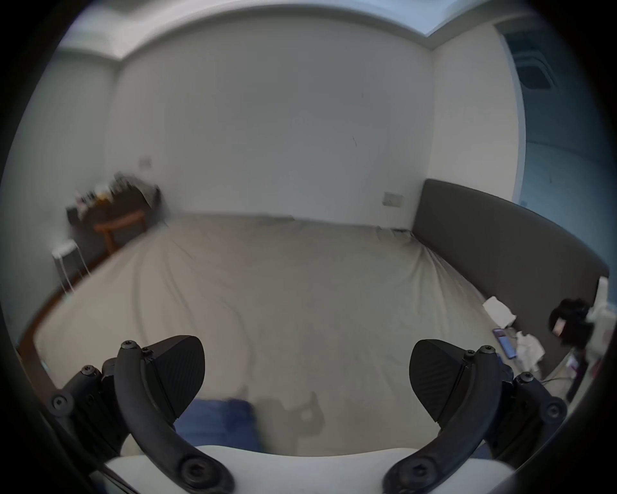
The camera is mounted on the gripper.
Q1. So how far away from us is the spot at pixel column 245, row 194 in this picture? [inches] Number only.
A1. 51.4

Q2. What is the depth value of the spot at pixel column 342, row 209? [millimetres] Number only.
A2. 1388

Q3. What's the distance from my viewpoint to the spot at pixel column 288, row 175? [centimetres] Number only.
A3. 126.3

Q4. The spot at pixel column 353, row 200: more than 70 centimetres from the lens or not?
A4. yes

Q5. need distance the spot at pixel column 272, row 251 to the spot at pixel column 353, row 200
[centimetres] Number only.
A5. 80.9

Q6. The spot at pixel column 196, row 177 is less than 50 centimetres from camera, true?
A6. no

